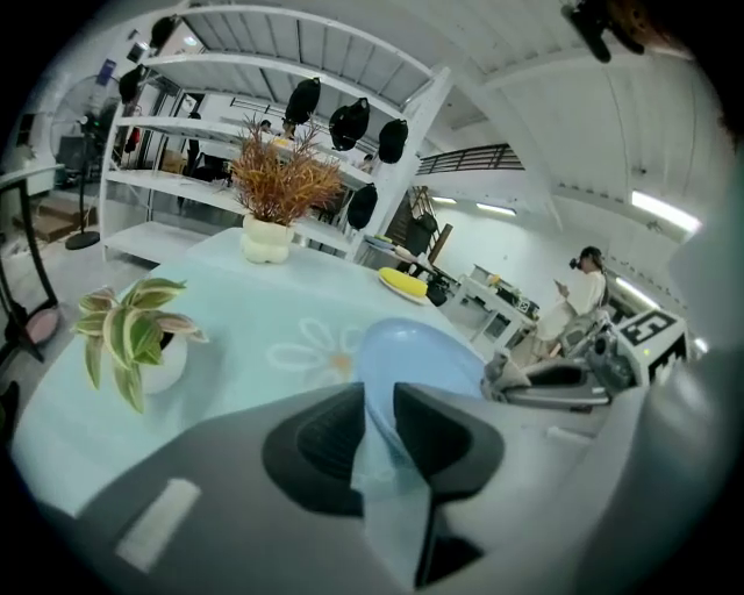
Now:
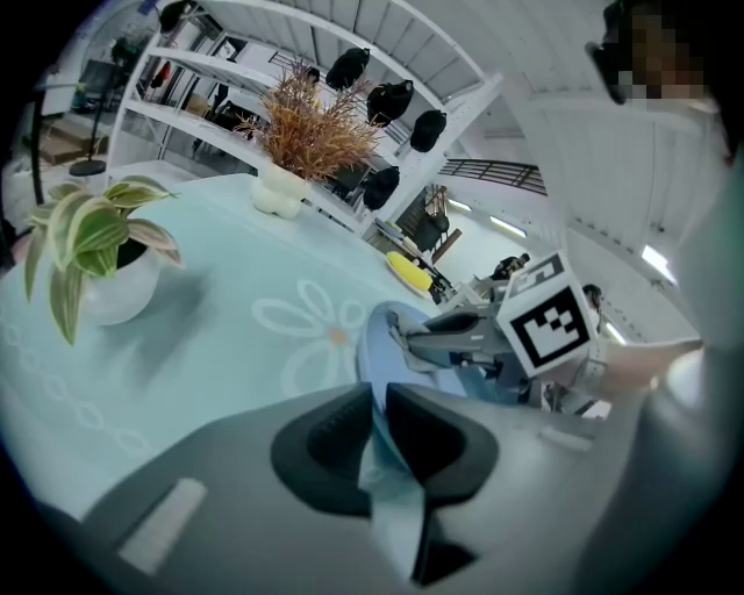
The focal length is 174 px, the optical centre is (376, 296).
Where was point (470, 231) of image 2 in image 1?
[460, 223]
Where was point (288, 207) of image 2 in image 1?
[278, 253]
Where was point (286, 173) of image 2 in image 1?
[268, 225]
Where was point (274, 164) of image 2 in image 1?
[256, 219]
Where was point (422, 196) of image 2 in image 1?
[406, 201]
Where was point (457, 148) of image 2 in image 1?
[428, 145]
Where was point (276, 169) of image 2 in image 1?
[258, 223]
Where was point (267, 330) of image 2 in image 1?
[281, 370]
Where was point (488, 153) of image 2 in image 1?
[459, 143]
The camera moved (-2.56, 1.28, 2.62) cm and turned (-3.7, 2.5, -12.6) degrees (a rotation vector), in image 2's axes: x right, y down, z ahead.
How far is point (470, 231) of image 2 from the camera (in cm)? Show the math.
In image 1: (460, 223)
Lens distortion: too large to triangulate
Estimated depth ≈ 454.5 cm
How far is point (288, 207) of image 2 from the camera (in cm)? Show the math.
In image 1: (278, 253)
Lens distortion: too large to triangulate
Estimated depth ≈ 27.5 cm
